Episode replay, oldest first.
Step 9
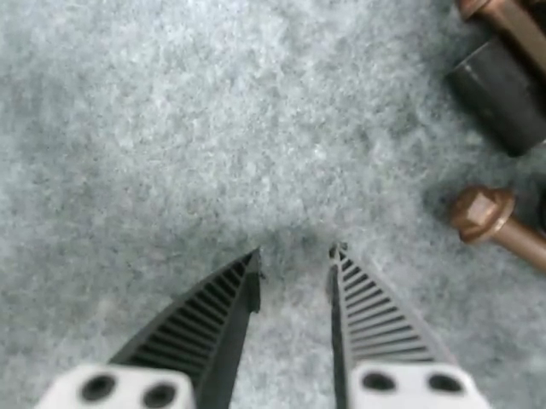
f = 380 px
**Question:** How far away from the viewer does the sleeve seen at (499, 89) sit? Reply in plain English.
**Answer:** Seen from the camera, the sleeve seen at (499, 89) lies at a depth of 12.3 cm.

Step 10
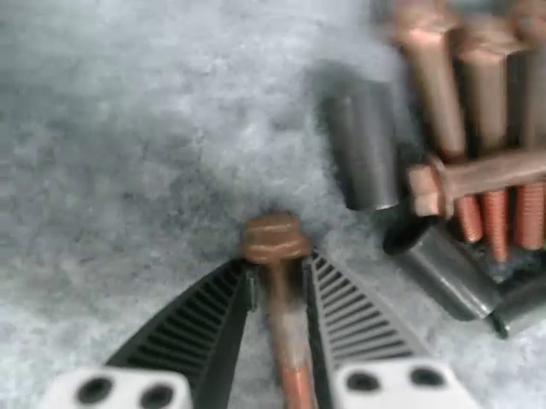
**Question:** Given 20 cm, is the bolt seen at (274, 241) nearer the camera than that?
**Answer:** yes

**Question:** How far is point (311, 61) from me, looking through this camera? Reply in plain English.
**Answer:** The z-distance from the camera to point (311, 61) is 11.6 cm.

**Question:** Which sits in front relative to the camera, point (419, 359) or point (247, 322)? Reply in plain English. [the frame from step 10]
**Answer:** Looking at point (419, 359) and point (247, 322), what sits nearer the lens is point (419, 359).

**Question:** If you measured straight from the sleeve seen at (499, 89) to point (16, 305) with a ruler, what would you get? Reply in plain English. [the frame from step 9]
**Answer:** Measured in 3D, the distance from the sleeve seen at (499, 89) to point (16, 305) is 19.3 cm.

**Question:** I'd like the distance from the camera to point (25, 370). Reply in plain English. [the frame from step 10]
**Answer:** The distance from the camera to point (25, 370) is 11.2 cm.

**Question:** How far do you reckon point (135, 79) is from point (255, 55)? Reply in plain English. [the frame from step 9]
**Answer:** Point (255, 55) lies at a distance from point (135, 79) of about 4.8 cm.

